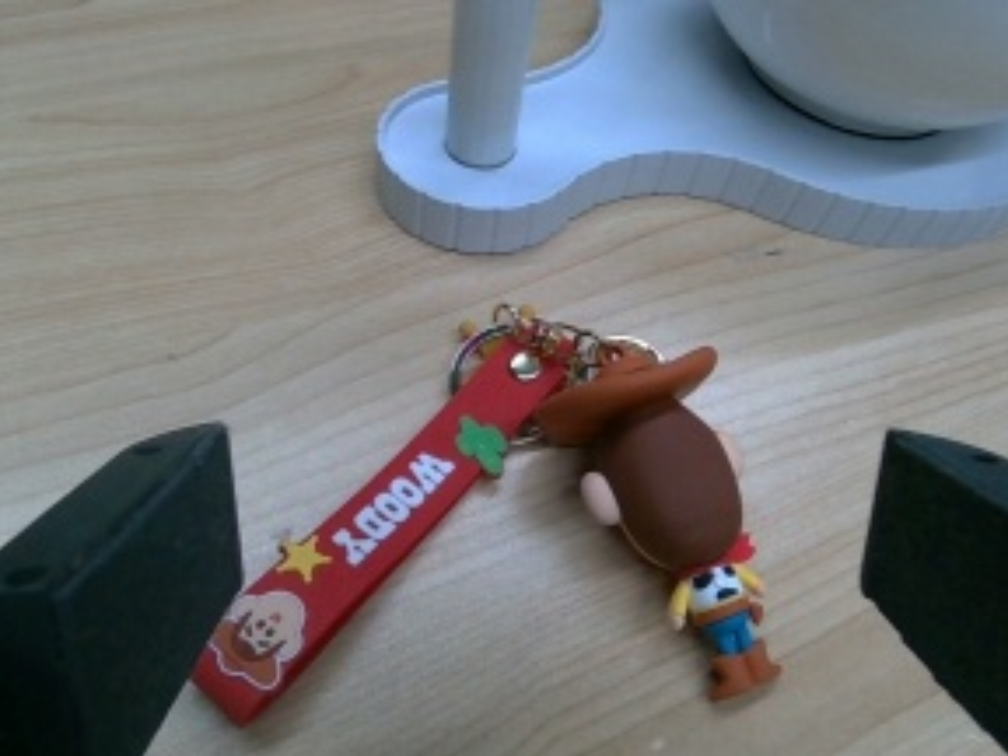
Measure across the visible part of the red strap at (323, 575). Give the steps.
Real span ≈ 9.2 cm
Edge pixels: (208, 696), (517, 375)
Apparent span = √((517 − 208)² + (696 − 375)²) = 446 px
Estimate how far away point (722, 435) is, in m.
0.18
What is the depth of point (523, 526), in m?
0.17
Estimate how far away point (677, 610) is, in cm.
15.4
